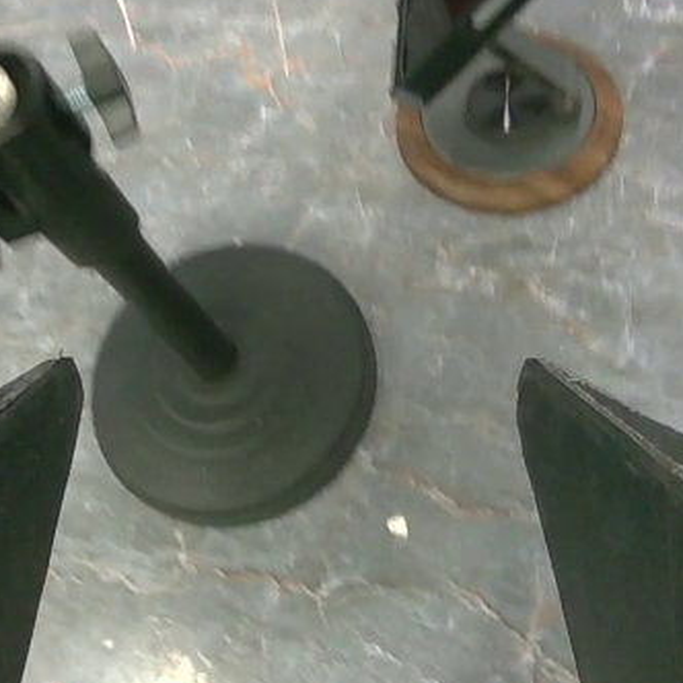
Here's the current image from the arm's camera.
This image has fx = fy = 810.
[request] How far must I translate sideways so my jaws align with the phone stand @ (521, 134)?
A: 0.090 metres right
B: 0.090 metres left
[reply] A
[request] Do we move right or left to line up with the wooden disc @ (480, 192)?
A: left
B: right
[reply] B
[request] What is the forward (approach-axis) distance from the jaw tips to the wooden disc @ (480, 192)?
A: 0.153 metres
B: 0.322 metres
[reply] A
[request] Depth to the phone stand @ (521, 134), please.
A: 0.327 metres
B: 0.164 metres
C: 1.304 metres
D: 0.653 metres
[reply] A
